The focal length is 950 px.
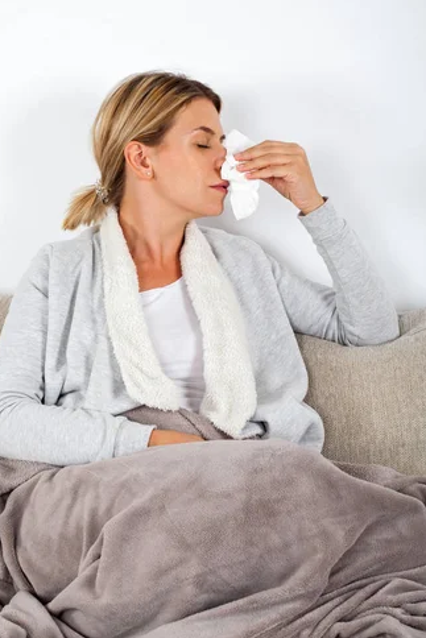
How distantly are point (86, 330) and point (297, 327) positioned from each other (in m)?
0.47

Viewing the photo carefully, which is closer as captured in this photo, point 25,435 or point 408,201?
point 25,435

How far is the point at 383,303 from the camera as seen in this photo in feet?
6.48

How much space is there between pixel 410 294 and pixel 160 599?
1.09 m

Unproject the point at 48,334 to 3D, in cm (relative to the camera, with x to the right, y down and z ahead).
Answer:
(-33, 3, 189)

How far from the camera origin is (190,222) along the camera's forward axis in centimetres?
210

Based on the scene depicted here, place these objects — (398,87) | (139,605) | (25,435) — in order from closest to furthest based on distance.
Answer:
(139,605) < (25,435) < (398,87)

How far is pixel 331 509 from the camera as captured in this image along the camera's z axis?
1463 millimetres

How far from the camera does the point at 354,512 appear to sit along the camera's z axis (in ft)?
4.82

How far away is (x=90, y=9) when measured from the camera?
2.22 m

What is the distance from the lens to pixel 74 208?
6.89 feet

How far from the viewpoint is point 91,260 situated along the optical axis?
2.00 meters

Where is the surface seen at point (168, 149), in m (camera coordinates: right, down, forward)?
(-0.09, -0.35, 1.96)

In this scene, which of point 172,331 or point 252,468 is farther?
point 172,331

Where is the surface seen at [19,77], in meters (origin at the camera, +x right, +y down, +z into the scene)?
(-0.47, -0.58, 2.26)

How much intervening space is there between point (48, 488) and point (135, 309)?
16.8 inches

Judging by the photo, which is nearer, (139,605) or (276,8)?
(139,605)

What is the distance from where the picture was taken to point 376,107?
2.17 m

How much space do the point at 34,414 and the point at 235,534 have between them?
19.6 inches

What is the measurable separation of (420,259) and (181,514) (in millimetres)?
1043

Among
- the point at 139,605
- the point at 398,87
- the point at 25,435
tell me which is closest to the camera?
the point at 139,605

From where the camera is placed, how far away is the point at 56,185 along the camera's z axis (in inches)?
90.7

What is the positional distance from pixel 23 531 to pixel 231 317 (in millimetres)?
606
